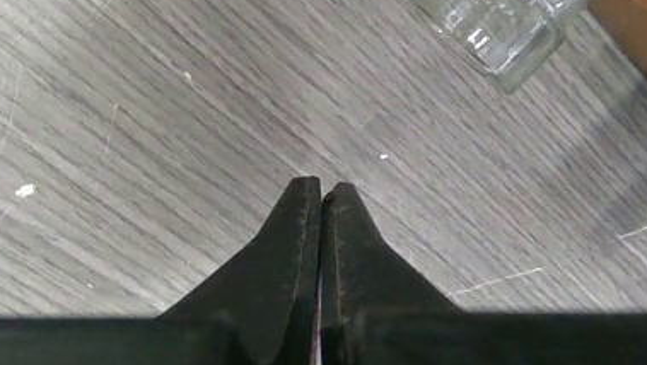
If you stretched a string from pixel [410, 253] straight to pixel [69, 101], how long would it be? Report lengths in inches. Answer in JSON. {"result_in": 3.6}
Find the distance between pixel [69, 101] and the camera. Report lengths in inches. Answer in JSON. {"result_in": 6.0}
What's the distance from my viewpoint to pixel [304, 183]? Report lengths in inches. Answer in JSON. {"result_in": 5.6}
